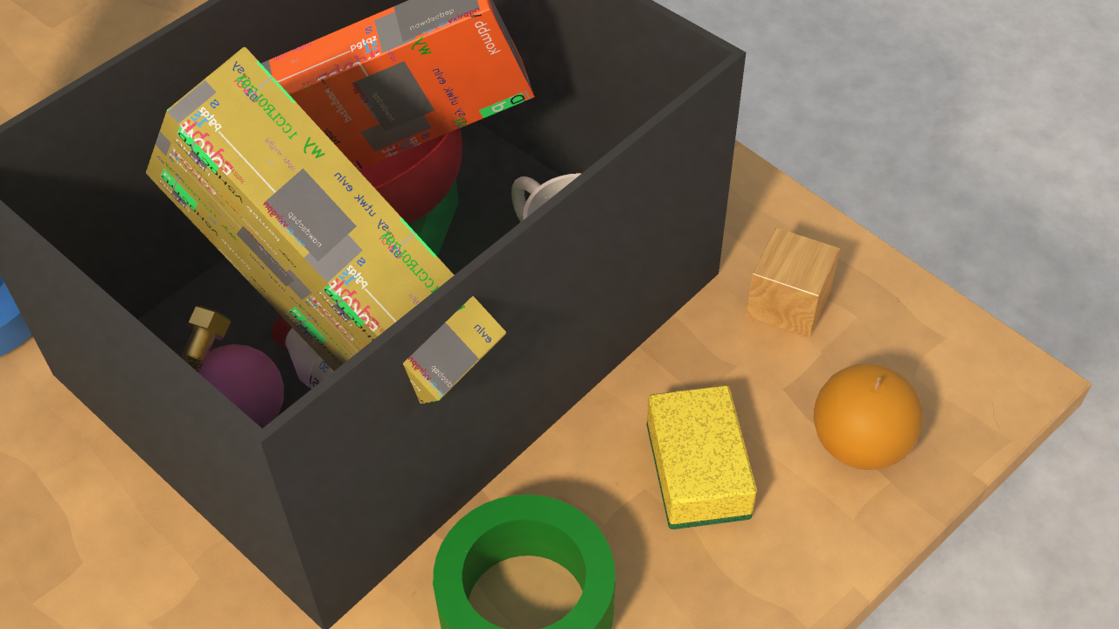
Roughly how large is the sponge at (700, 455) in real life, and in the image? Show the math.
Actual size ≈ 9.3 cm
Opposite edges: (687, 390), (715, 523)
Size in pixels = √((715 - 687)² + (523 - 390)²) = 136 px
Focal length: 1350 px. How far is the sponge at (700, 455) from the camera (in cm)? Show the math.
Depth = focal length × actual size / size in pixels = 1350 × 9.3 / 136 = 92.3 cm
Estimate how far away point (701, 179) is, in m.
0.915
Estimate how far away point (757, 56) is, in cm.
244.5
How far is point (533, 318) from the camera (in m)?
0.837
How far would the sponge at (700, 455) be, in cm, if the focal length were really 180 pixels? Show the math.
Depth = focal length × actual size / size in pixels = 180 × 9.3 / 136 = 12.3 cm
